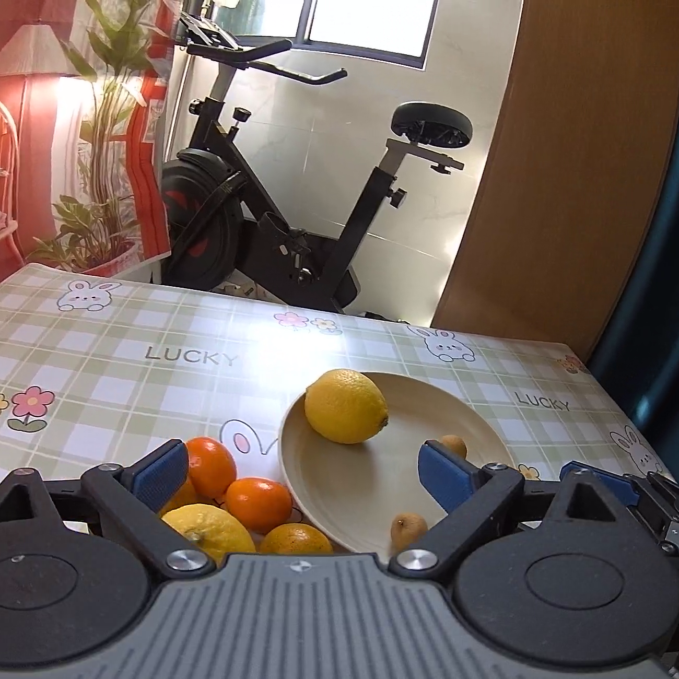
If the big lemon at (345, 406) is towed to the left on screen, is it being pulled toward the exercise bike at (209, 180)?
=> yes
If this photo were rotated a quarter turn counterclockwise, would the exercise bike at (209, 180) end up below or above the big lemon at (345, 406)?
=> below
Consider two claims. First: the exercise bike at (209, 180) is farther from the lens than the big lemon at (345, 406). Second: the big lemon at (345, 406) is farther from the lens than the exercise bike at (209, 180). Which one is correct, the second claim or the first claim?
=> the first claim
